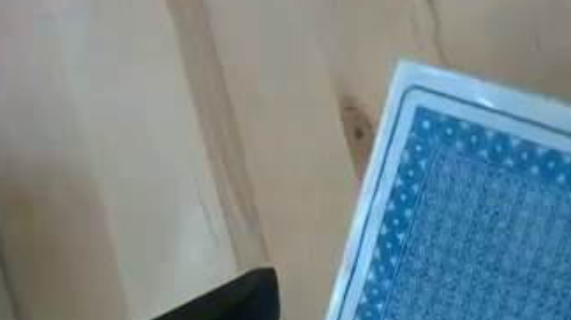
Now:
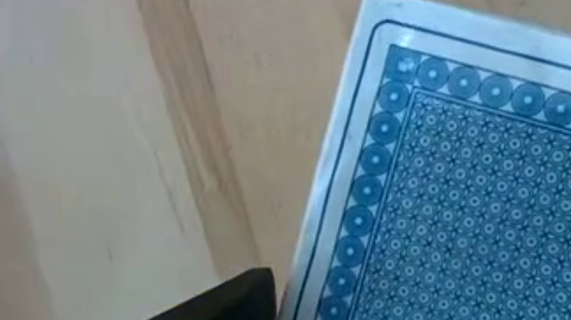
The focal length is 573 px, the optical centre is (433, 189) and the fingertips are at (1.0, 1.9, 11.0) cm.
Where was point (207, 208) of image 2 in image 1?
[230, 216]
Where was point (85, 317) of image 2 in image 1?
[145, 298]
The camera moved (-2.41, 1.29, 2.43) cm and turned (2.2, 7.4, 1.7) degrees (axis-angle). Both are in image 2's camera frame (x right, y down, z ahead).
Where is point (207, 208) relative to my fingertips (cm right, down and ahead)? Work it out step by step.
Same point in image 1: (230, 216)
Lens distortion: small
Corrected for the turn = (230, 216) rotated by (-2.2, -7.4, -1.7) degrees = (143, 248)
Disparity in x = 143 - 207 = -64 px
Pixels from centre = 143 - 433 = -290 px
Depth = (focal length · move right - pixels from centre · move ahead) / disparity = (573 · (-2.41) - (-290) · 2.43) / (-64) = (-1380.93 - (-704.7)) / (-64) = -676.23 / (-64) = 10.6 cm
Right of the camera = (x - centre x) · depth / focal length = (207 - 433) · 10.6 / 573 = -4.2 cm
Down from the camera = (y - centre y) · depth / focal length = (208 - 189) · 10.6 / 573 = 0.4 cm
Offset = (right, down, depth) - fingertips = (-4.2, 0.4, 10.6) - (1.0, 1.9, 11.0) = (-5.2, -1.5, -0.4) cm
Would closing now pinch that exact spot? no
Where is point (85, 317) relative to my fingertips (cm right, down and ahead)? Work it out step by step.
Same point in image 1: (145, 298)
Lens distortion: small
Corrected for the turn = (145, 298) rotated by (-2.2, -7.4, -1.7) degrees = (46, 341)
Disparity in x = 46 - 85 = -39 px
Pixels from centre = 46 - 433 = -387 px
Depth = (focal length · move right - pixels from centre · move ahead) / disparity = (573 · (-2.41) - (-387) · 2.43) / (-39) = (-1380.93 - (-940.41)) / (-39) = -440.52 / (-39) = 11.3 cm
Right of the camera = (x - centre x) · depth / focal length = (85 - 433) · 11.3 / 573 = -6.9 cm
Down from the camera = (y - centre y) · depth / focal length = (317 - 189) · 11.3 / 573 = 2.5 cm
Offset = (right, down, depth) - fingertips = (-6.9, 2.5, 11.3) - (1.0, 1.9, 11.0) = (-7.9, 0.6, 0.3) cm
Would closing now pinch that exact spot? no
